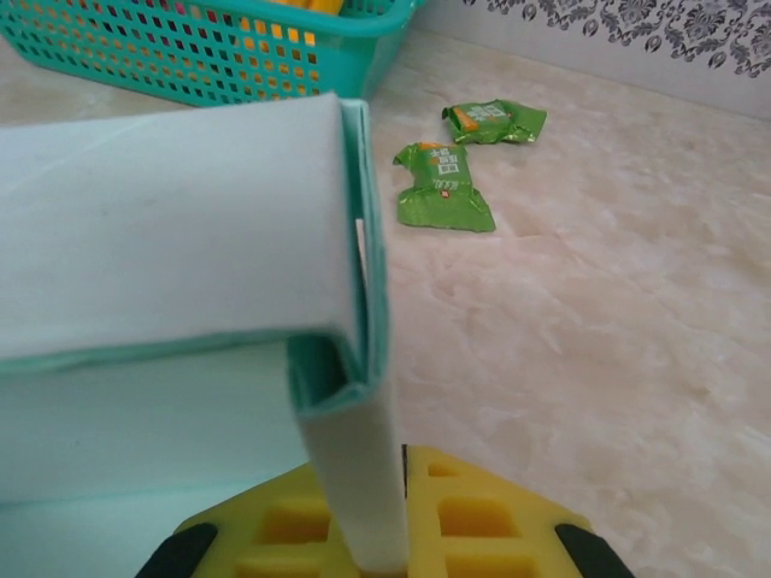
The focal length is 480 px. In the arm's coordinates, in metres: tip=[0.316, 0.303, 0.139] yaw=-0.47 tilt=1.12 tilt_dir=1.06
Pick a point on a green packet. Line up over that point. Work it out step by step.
Green packet: at (496, 121)
Where the gripper would land: (360, 573)
Gap right in the image ≈ 0.096 m
Gap up in the image ≈ 0.309 m
Image right, in the arm's axes = (cos(yaw), sin(yaw)) = (cos(-0.47), sin(-0.47)) = (0.892, -0.453)
Image up, in the arm's axes = (-sin(yaw), cos(yaw)) = (0.453, 0.892)
Move = gap right · image right + gap up · image up = 0.096 · (0.892, -0.453) + 0.309 · (0.453, 0.892) = (0.226, 0.232) m
Target = tip + move = (0.316, 0.303) + (0.226, 0.232) = (0.542, 0.535) m
Distance to move = √(0.226² + 0.232²) = 0.324 m
Lined up to begin with (within 0.02 m)? 0.324 ≥ 0.02, so no
